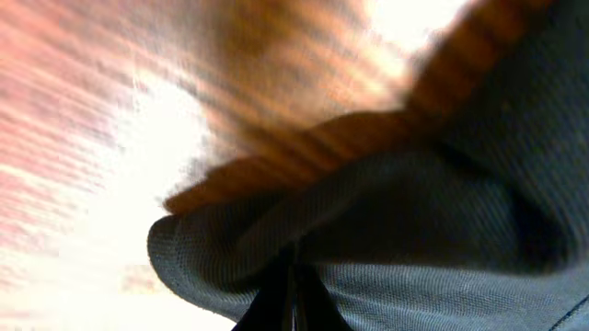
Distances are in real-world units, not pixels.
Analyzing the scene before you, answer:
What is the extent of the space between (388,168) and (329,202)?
1.7cm

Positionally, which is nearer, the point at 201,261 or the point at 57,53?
the point at 57,53

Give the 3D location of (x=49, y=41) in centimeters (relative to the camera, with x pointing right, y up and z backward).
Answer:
(-4.6, 2.3, -5.5)

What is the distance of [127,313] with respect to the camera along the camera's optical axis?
0.12 metres

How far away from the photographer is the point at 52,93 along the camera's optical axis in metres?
0.06

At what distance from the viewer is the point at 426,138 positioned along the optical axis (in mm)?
70

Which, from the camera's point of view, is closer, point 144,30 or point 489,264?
point 144,30

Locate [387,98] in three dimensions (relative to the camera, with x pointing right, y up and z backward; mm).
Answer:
(19, 14, -63)

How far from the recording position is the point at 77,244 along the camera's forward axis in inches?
3.58

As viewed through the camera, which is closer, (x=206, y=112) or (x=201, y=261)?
(x=206, y=112)

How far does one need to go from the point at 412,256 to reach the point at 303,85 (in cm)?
6.0

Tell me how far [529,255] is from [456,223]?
2.3 cm

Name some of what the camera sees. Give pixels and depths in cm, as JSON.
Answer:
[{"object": "dark fabric", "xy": [414, 239], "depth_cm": 8.5}]

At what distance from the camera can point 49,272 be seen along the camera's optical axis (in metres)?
0.10

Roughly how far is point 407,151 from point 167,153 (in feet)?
0.19

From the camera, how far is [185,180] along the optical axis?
0.08m

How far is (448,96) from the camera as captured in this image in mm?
63

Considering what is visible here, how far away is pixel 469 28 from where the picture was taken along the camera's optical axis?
0.180ft
